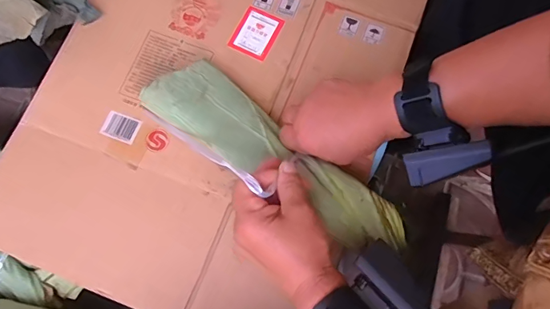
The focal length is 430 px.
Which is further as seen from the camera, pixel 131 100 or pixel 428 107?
pixel 131 100

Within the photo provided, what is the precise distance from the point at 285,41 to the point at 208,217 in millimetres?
227

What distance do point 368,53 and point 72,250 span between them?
395 mm

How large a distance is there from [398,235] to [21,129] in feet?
1.38

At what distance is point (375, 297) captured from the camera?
0.32 metres

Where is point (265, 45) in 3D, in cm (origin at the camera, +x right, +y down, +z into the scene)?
(-1.2, -13.1, 51.5)

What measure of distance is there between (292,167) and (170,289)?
187 mm

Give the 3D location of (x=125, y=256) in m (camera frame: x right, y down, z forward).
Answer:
(-0.156, 0.106, 0.446)

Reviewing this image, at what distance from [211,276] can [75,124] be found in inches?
9.16

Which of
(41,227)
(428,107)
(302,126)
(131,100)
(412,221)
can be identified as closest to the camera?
(428,107)

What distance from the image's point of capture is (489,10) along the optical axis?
0.45 m

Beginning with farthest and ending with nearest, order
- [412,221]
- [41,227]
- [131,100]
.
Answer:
1. [412,221]
2. [131,100]
3. [41,227]

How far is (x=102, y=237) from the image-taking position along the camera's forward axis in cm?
45.0

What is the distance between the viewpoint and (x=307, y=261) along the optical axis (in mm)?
325

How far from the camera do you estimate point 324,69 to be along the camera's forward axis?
51.0 centimetres

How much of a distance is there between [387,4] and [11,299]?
0.56 metres

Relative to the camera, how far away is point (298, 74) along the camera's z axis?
506mm

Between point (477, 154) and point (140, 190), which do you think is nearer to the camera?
point (477, 154)

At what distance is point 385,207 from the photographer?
0.40 m

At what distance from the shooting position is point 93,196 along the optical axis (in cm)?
46.3

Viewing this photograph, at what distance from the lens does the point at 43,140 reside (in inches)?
18.99

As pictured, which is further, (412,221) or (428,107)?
(412,221)

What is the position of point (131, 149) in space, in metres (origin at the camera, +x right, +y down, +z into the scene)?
(-0.161, -0.005, 0.481)
